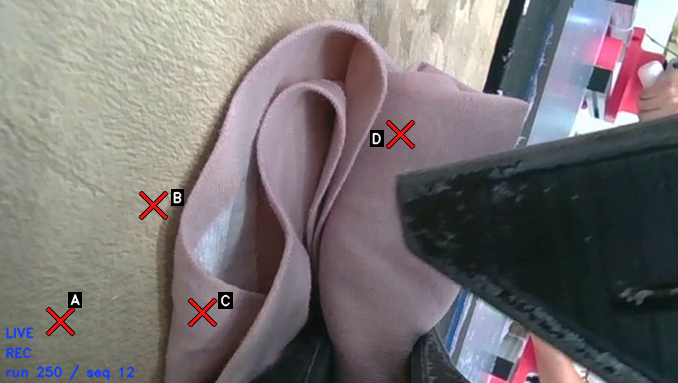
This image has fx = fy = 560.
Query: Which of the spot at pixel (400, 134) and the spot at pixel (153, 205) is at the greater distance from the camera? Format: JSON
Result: {"answer": "spot at pixel (400, 134)"}
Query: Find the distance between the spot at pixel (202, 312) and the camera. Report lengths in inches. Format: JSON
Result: {"answer_in": 3.7}
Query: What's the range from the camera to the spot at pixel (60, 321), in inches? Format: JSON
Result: {"answer_in": 3.0}
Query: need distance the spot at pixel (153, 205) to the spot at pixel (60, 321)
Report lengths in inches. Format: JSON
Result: {"answer_in": 0.8}
